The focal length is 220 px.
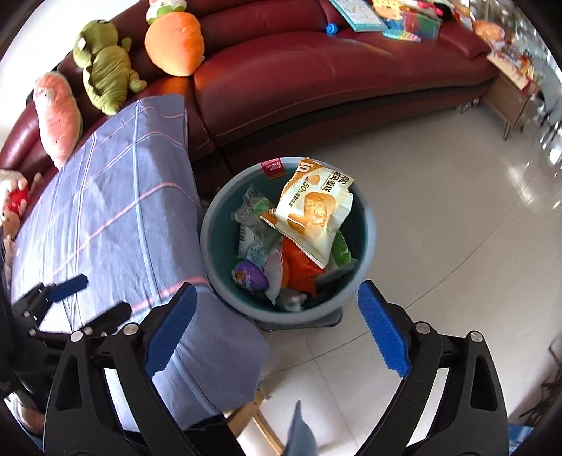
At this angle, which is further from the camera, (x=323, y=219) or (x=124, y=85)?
(x=124, y=85)

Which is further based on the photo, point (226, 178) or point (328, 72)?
point (226, 178)

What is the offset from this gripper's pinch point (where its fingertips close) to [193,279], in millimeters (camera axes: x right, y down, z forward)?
(-87, 18, 75)

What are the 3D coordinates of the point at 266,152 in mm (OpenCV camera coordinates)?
(-37, -237, 665)

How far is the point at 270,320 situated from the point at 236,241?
0.173 meters

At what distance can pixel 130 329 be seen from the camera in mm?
62

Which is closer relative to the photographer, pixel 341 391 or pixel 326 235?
pixel 326 235

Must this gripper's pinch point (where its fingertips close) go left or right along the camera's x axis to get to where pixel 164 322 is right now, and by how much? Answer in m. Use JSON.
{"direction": "left", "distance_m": 0.047}

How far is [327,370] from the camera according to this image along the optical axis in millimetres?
537

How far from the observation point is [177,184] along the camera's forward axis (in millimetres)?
284

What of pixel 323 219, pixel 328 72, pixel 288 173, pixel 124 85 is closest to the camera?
pixel 323 219

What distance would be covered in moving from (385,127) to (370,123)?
0.263 m

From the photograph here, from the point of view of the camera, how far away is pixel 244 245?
1.147 ft

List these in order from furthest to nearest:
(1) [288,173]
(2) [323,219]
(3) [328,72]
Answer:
(3) [328,72], (1) [288,173], (2) [323,219]

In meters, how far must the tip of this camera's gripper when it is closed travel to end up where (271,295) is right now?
0.167

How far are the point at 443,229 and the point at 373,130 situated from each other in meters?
0.552

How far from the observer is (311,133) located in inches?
25.86

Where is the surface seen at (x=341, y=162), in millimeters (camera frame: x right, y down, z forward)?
(260, -260, 831)

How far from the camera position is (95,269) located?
22.5cm

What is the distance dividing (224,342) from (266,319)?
0.065m

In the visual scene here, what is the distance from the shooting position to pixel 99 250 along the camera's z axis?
0.778 ft

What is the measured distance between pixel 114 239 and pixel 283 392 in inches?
24.53

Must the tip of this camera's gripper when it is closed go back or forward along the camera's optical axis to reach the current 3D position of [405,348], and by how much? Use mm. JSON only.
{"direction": "back", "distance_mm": 72}

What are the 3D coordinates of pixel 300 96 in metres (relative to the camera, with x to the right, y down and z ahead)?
(0.060, -0.349, 0.508)

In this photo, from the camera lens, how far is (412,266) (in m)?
0.619

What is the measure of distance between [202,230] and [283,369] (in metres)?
0.527

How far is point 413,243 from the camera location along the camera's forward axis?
25.66 inches
